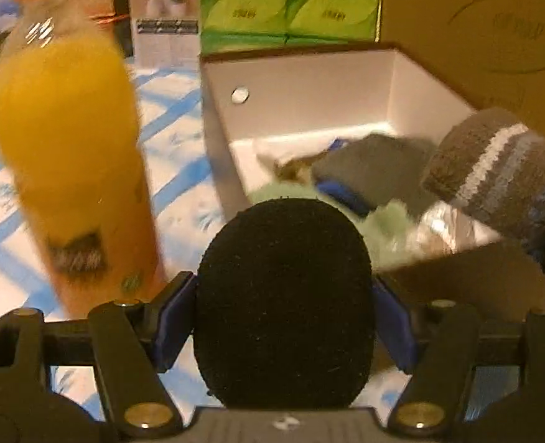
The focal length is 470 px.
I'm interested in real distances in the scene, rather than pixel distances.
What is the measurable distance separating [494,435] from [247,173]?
1.522ft

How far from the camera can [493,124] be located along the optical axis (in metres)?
0.178

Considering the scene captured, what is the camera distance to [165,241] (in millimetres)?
426

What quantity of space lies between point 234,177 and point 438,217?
0.581 ft

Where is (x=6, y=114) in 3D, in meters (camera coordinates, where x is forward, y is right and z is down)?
(0.204, -0.136, -0.051)

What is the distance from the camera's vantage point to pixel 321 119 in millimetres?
564

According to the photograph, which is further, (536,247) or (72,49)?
(72,49)

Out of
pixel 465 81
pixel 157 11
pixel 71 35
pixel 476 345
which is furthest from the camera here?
pixel 157 11

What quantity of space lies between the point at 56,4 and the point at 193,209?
0.926 ft

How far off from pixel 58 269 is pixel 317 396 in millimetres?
194

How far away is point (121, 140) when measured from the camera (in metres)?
0.241

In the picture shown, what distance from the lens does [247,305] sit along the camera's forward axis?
13.8 cm

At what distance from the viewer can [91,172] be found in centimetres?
23.3

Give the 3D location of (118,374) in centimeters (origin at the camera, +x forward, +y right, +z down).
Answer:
(7.3, -2.6, 2.6)

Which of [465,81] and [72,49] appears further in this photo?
[465,81]

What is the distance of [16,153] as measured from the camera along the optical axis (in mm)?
215

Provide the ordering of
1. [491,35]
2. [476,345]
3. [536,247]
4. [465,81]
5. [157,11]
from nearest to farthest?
[476,345], [536,247], [491,35], [465,81], [157,11]

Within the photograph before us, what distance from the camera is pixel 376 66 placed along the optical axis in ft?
1.750

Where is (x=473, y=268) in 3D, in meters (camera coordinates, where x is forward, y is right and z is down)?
(0.259, 0.119, 0.030)

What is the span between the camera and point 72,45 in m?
0.207

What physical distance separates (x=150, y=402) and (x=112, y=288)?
0.741ft

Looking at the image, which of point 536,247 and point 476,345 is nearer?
point 476,345

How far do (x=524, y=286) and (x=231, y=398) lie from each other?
0.251 meters
